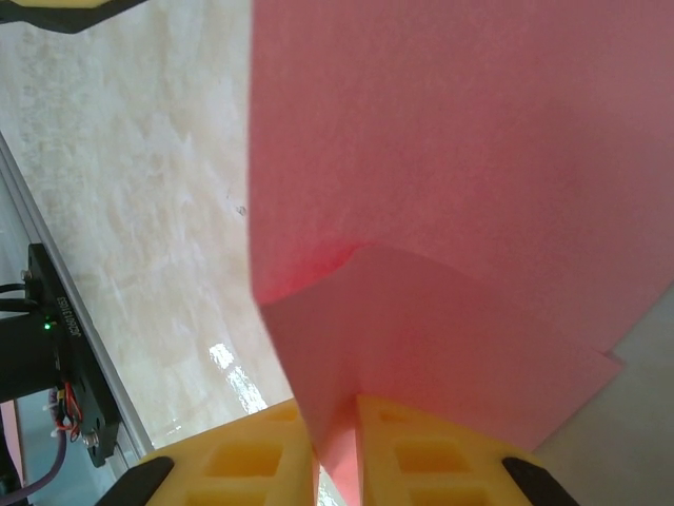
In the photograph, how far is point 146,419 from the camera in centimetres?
24.2

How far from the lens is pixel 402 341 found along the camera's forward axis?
9.7 centimetres

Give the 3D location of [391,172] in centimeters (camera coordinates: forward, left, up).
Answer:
(9.9, -1.3, 2.0)

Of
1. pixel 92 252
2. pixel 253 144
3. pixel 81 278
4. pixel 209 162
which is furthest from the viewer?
pixel 81 278

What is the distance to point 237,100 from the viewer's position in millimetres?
140

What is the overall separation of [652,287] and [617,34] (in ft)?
0.140

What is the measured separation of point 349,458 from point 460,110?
0.252 feet

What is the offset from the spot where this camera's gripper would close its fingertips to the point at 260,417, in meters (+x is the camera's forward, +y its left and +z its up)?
(-0.016, 0.015, 0.005)

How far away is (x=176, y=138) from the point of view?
0.173 meters

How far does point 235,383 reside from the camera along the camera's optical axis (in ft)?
0.545

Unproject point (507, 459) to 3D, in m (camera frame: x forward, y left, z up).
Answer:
(0.062, -0.026, -0.031)

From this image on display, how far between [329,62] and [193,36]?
0.078m

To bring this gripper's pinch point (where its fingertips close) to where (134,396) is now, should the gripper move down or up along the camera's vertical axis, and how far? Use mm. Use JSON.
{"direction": "down", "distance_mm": 50}

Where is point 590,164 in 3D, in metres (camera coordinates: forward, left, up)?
(0.074, -0.046, 0.017)

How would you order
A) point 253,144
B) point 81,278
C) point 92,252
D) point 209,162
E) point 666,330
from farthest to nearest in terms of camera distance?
point 81,278 → point 92,252 → point 209,162 → point 253,144 → point 666,330

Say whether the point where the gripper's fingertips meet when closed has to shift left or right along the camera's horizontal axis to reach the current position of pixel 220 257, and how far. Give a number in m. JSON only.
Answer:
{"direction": "left", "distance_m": 0.046}

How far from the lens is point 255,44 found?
0.403ft

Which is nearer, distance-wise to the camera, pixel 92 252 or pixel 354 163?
pixel 354 163

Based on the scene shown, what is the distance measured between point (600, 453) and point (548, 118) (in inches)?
2.51

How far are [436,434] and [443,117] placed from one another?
0.064 metres

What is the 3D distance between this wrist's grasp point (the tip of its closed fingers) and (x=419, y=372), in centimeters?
2.1

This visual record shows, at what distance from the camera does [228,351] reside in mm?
167

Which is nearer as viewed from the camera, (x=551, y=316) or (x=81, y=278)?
(x=551, y=316)

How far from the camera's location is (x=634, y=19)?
0.066m

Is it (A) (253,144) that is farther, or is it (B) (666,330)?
(A) (253,144)

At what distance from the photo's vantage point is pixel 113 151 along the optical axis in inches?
8.74

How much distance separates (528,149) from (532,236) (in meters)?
0.017
